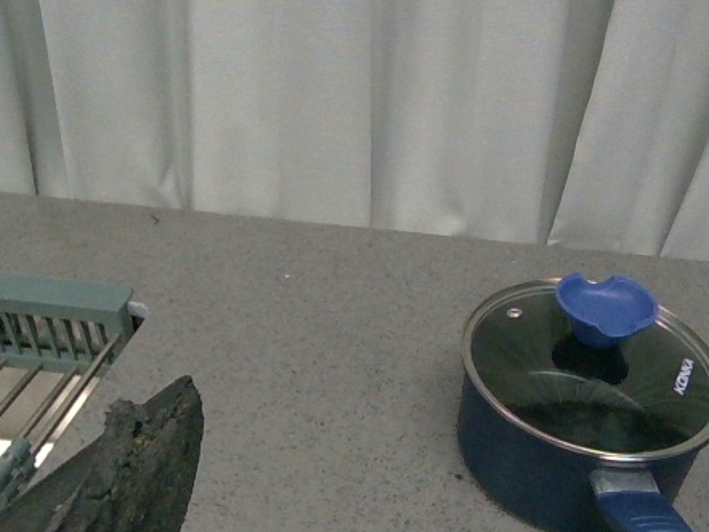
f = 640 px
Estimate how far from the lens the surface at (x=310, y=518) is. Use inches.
around 15.7 inches
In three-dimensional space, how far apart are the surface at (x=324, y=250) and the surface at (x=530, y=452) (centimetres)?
around 37.2 centimetres
